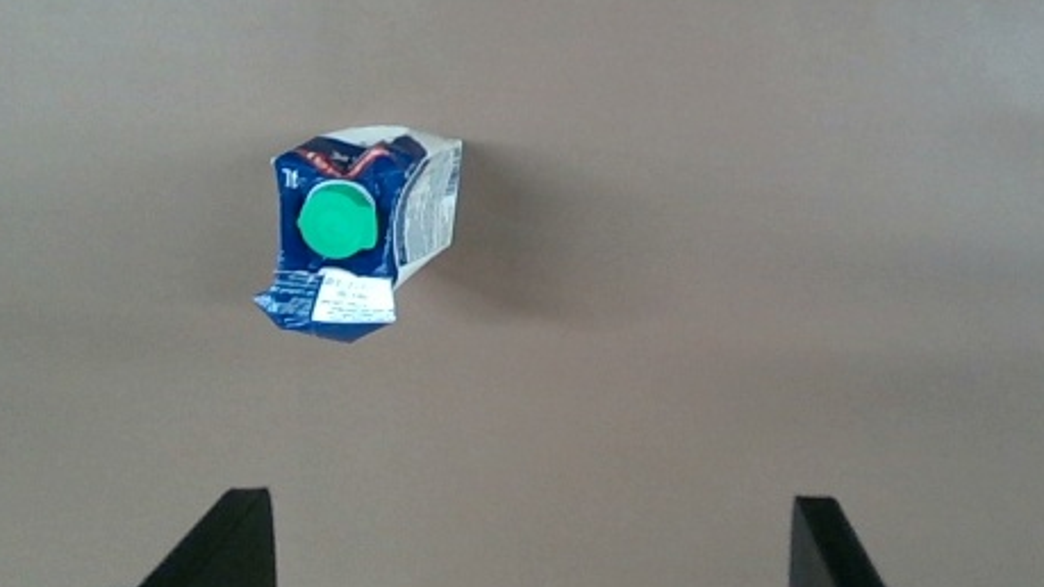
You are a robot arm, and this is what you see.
I'm curious how wide the green cap located at column 337, row 215 is.
=> 35 mm
What is the depth value of the green cap located at column 337, row 215?
=> 387 mm
